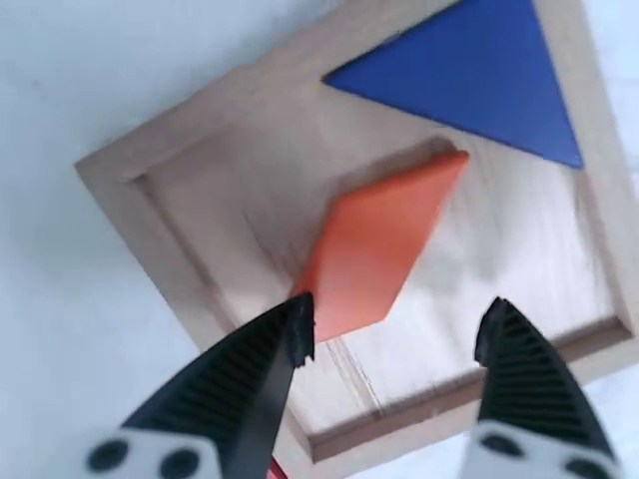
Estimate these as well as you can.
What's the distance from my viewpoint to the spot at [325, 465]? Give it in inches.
5.5 in
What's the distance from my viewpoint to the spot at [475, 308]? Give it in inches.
4.9 in
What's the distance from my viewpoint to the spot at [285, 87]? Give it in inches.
4.0 in
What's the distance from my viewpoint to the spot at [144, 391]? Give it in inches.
5.3 in
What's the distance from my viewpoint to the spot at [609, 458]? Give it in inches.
3.0 in
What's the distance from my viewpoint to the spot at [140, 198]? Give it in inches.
4.4 in
